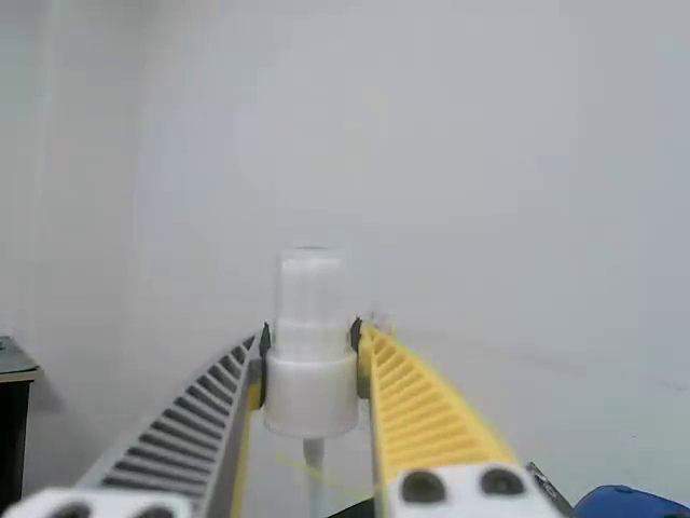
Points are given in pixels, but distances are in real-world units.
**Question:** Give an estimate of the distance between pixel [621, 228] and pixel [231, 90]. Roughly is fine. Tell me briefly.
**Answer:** The distance from pixel [621, 228] to pixel [231, 90] is 23 in.

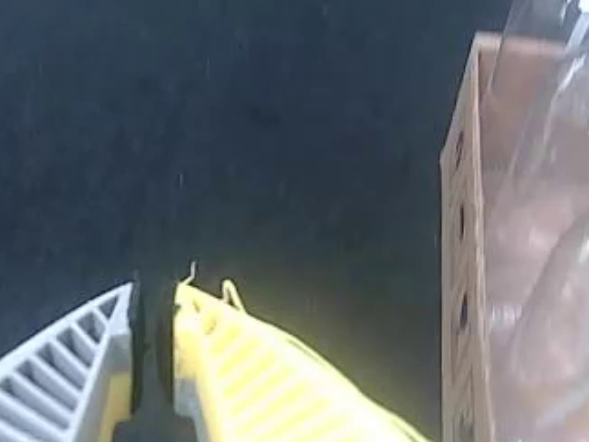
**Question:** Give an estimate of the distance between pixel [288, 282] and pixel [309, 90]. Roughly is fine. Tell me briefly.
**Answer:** The distance from pixel [288, 282] to pixel [309, 90] is 4 in.

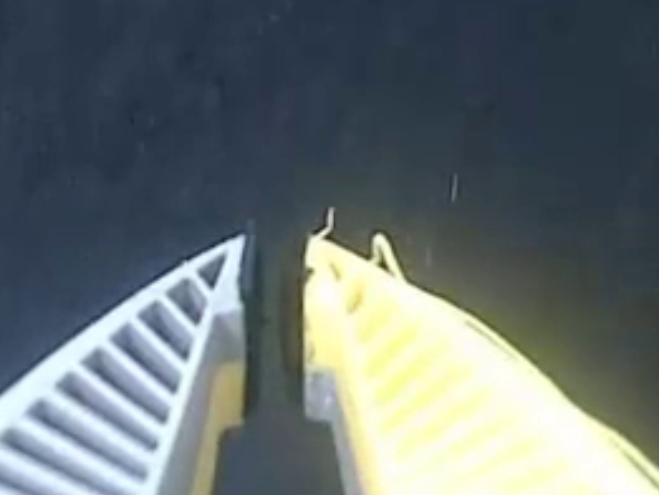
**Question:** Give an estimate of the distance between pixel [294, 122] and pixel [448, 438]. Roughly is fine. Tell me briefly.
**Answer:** The distance from pixel [294, 122] to pixel [448, 438] is 4 in.

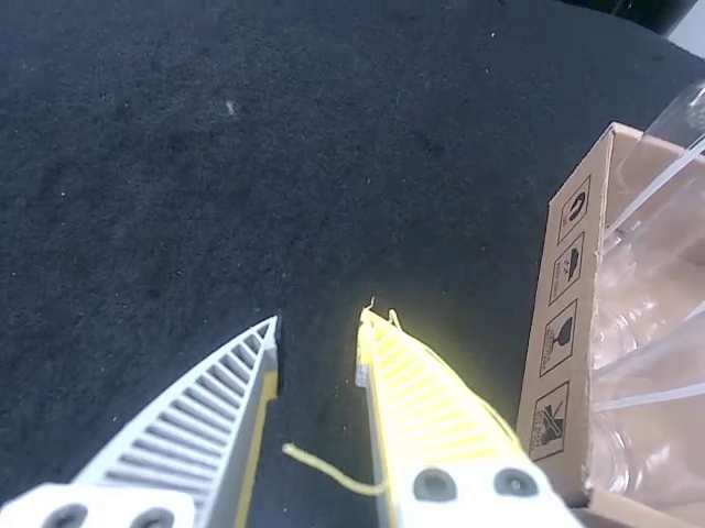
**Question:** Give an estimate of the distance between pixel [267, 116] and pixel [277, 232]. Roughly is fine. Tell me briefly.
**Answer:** The distance from pixel [267, 116] to pixel [277, 232] is 3 in.

